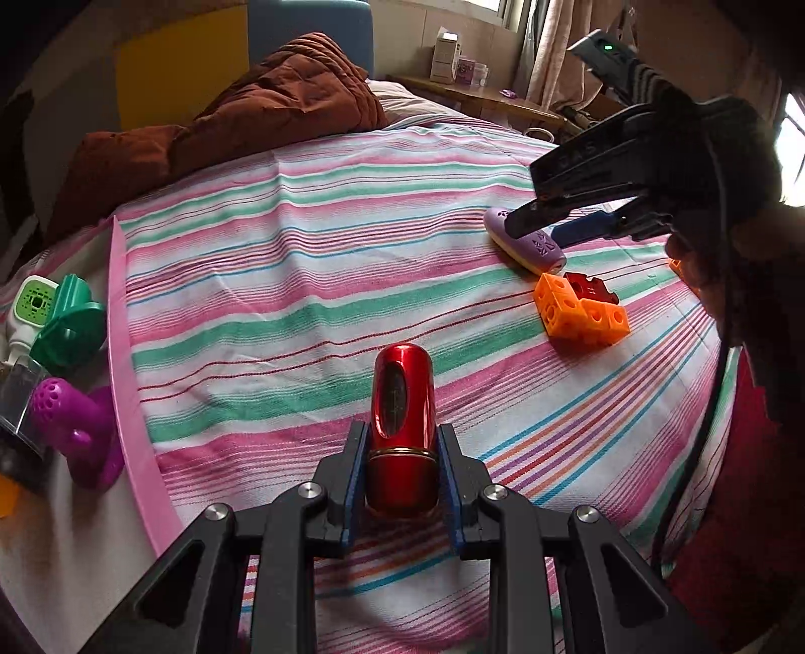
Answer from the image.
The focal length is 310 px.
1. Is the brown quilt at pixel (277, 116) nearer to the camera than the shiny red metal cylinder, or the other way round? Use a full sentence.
Of the shiny red metal cylinder and the brown quilt, the lower depth value goes to the shiny red metal cylinder.
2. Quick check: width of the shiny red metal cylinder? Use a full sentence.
The real-world width of the shiny red metal cylinder is close to 2.3 cm.
